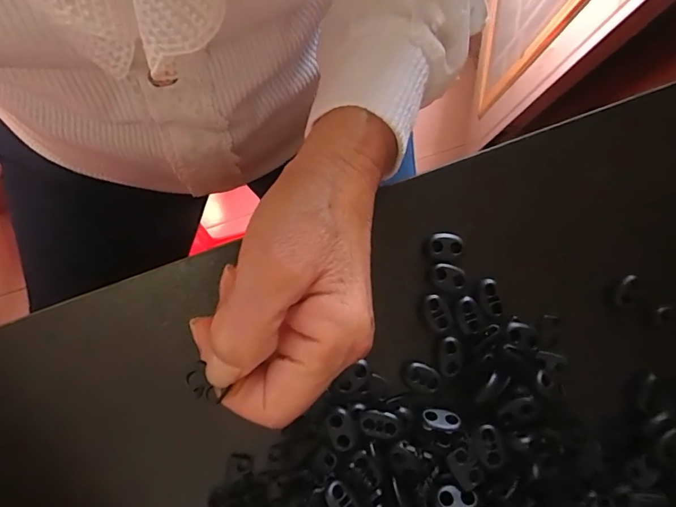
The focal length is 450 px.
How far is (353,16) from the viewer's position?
0.722 ft

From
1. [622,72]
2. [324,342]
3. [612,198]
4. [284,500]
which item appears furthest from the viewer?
[622,72]

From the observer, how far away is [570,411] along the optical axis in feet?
0.776

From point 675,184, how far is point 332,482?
1.174 ft

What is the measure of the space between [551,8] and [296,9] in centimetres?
54.0

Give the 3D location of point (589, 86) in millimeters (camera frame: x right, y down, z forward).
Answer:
(402, -266, 713)

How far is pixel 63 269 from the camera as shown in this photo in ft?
1.446

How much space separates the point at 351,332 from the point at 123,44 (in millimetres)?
169

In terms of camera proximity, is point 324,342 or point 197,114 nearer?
point 324,342

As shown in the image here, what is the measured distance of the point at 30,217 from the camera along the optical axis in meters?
0.445

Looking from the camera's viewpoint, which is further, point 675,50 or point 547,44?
point 547,44

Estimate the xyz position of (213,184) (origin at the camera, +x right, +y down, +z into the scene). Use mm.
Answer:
(-110, -61, 394)

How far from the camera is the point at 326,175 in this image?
0.595ft

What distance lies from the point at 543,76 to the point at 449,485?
1.943 ft

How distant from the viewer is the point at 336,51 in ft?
0.744

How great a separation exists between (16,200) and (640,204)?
1.953 feet

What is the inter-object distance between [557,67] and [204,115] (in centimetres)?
49.5

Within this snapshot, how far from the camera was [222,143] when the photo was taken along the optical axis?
32.6cm

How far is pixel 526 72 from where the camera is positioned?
679 millimetres

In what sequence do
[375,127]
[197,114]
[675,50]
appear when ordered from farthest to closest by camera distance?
1. [675,50]
2. [197,114]
3. [375,127]

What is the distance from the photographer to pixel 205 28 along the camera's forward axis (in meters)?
0.180

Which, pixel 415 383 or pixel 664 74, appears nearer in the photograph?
pixel 415 383

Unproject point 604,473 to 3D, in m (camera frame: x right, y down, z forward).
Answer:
(0.137, 0.113, 0.229)
